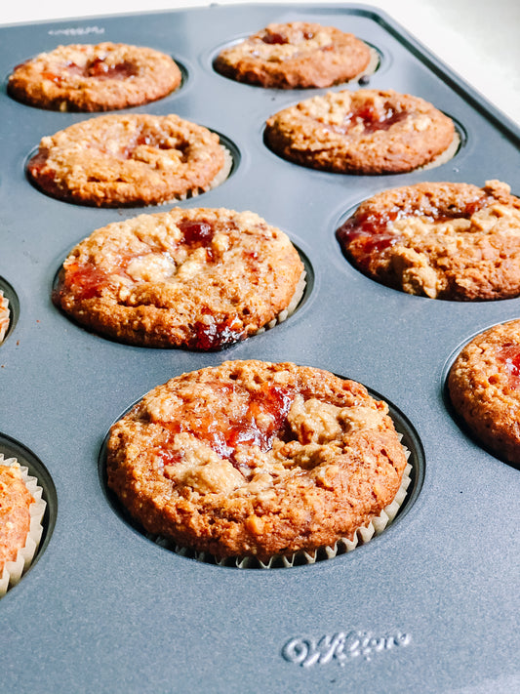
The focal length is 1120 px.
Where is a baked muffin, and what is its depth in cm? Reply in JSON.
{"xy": [257, 461], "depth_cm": 27.1}
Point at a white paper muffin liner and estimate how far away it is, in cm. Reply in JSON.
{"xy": [304, 553], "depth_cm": 25.8}
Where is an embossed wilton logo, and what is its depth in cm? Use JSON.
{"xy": [340, 647], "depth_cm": 23.6}
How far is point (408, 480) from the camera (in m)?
0.276
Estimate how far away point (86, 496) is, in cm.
26.7
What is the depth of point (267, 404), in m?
0.285
